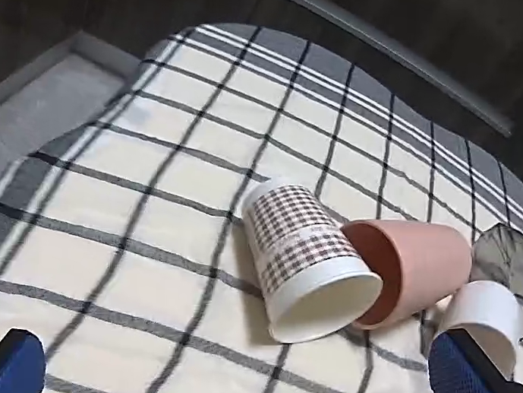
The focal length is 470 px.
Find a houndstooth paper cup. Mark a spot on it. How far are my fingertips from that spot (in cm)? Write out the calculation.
Where the fingertips would meet: pixel (236, 322), depth ≈ 13.1 cm
Houndstooth paper cup: pixel (316, 283), depth ≈ 25.2 cm
Forward = object depth - fingertip depth = 25.2 - 13.1 = 12.1 cm
Right of the fingertips ≈ 4.4 cm
Down from the fingertips ≈ 1.0 cm
Distance = √(forward² + right² + down²) = √(12.1² + 4.4² + 1.0²) = 12.9 cm
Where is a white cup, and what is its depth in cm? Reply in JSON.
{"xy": [484, 310], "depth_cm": 29.7}
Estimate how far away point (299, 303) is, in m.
0.257
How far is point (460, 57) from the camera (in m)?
0.812
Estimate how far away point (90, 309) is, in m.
0.259
